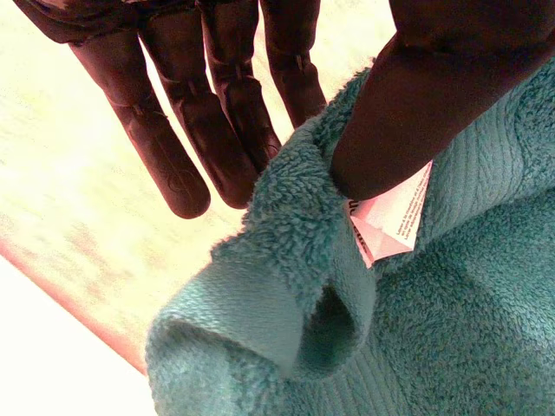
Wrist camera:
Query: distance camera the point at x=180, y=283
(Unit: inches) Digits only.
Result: 25.2
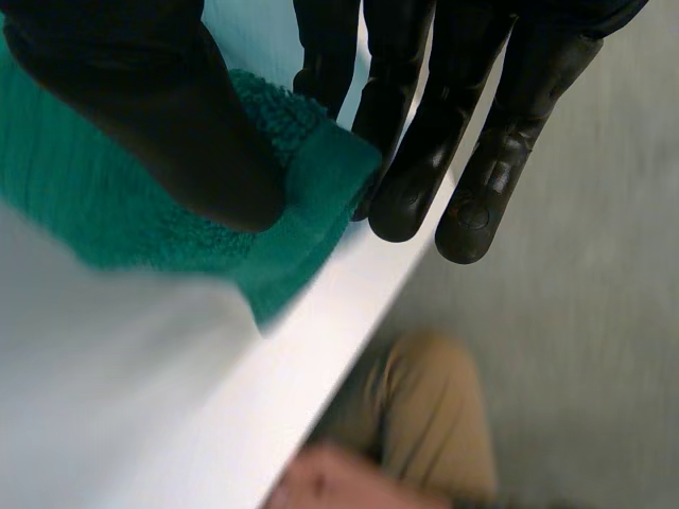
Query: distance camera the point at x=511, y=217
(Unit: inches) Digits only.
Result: 27.1
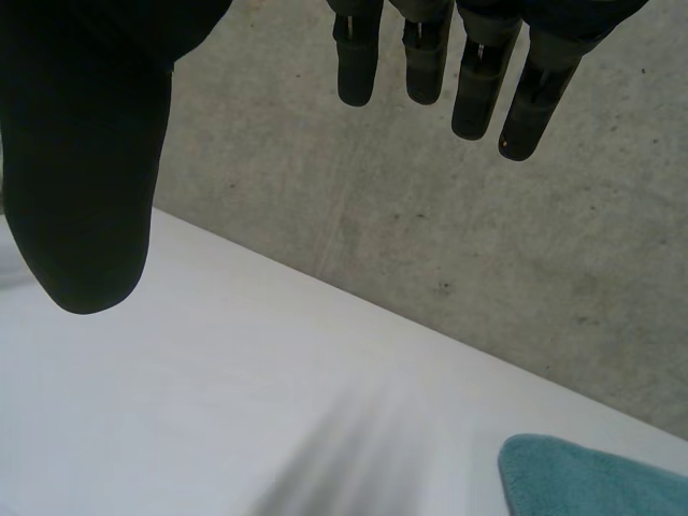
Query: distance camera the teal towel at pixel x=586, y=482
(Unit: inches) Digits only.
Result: 13.1
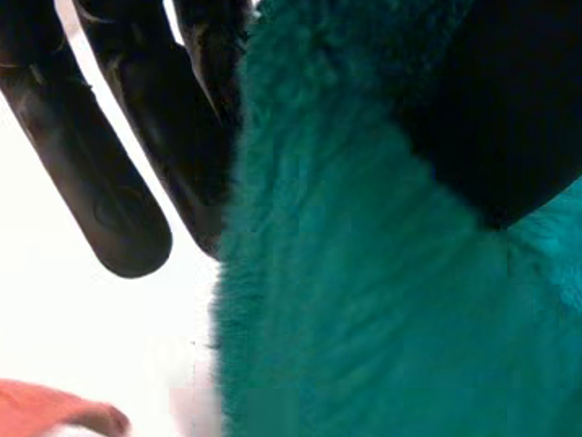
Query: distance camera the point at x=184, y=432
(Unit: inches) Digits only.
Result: 8.6
